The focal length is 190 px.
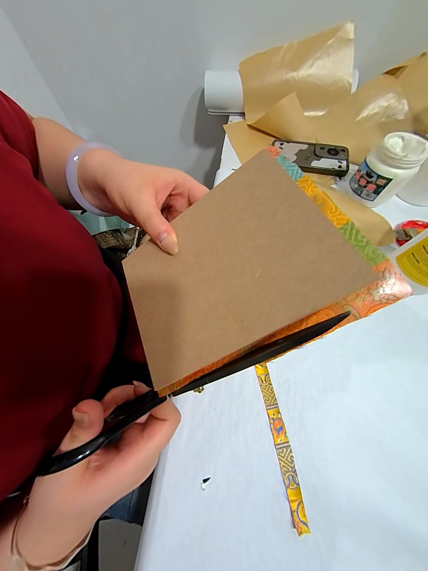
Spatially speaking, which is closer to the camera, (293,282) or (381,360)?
(293,282)

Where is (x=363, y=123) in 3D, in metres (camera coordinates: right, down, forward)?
(0.336, -0.366, 0.433)

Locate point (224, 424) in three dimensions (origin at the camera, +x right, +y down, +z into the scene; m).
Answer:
(0.013, 0.165, 0.229)

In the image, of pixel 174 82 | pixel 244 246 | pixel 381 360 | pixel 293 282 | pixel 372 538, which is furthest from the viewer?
pixel 174 82

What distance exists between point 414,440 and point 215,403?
232mm

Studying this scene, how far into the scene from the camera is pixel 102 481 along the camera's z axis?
143 mm

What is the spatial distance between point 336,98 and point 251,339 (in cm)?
61.3

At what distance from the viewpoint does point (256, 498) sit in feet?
0.665

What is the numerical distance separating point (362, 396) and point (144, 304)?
28.4 cm

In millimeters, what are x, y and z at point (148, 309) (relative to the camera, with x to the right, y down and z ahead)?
(-57, 21, 167)

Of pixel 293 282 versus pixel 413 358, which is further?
pixel 413 358

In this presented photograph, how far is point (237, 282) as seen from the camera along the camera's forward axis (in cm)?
13.7

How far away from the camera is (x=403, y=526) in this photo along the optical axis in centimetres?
18.8

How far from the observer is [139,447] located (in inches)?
6.14

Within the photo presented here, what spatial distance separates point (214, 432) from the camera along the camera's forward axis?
8.91 inches

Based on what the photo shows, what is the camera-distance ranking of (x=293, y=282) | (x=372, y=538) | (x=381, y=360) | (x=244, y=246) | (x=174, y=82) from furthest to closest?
(x=174, y=82) > (x=381, y=360) > (x=372, y=538) > (x=244, y=246) > (x=293, y=282)

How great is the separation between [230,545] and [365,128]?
2.402 ft

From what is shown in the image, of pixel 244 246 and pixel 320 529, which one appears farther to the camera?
pixel 320 529

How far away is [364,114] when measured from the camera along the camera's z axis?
1.405 ft

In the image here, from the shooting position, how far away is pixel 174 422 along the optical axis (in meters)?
0.171

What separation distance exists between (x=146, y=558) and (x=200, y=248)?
0.305 meters

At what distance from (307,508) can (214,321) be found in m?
0.232

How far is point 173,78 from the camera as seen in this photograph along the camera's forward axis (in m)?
0.493
